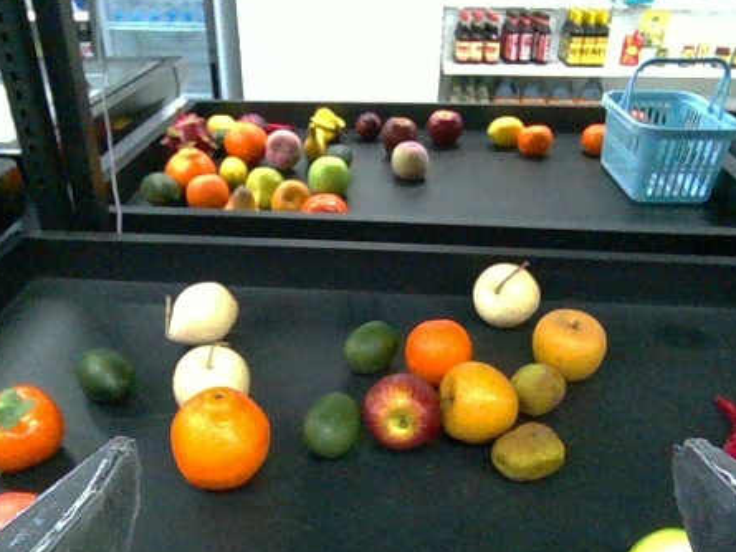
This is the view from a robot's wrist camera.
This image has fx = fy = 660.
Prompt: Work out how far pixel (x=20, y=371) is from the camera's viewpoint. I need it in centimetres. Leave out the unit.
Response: 82.1

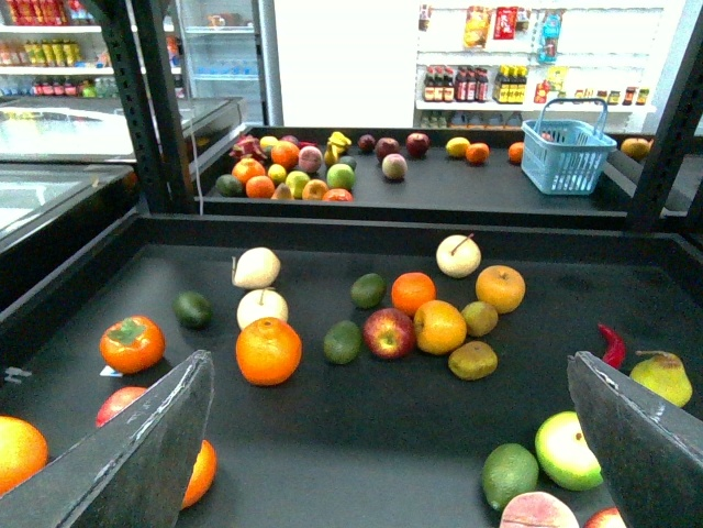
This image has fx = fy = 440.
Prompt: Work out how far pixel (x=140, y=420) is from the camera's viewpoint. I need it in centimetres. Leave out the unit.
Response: 7.5

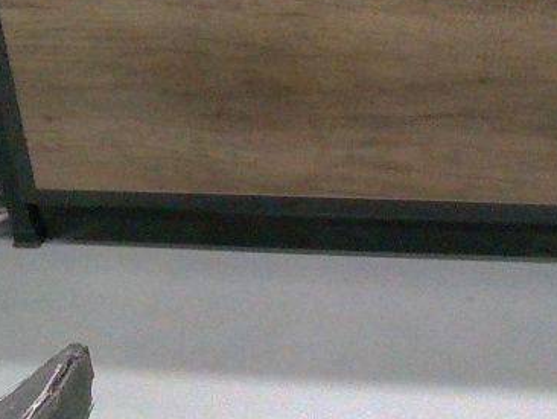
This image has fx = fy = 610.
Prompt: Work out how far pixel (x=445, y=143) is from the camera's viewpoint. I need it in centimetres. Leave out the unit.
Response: 93.2

